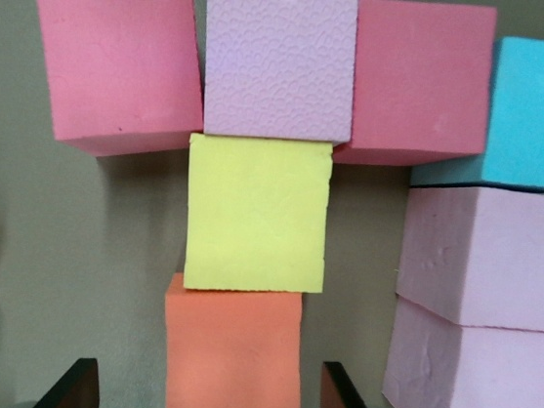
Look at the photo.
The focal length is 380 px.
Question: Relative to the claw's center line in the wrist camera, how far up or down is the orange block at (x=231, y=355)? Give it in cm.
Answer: 1.2 centimetres up

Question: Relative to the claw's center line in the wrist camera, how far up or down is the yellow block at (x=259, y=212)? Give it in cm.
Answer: 7.3 centimetres up

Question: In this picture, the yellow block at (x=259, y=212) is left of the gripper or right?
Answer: Right

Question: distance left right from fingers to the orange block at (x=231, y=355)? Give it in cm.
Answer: 0.9 centimetres right

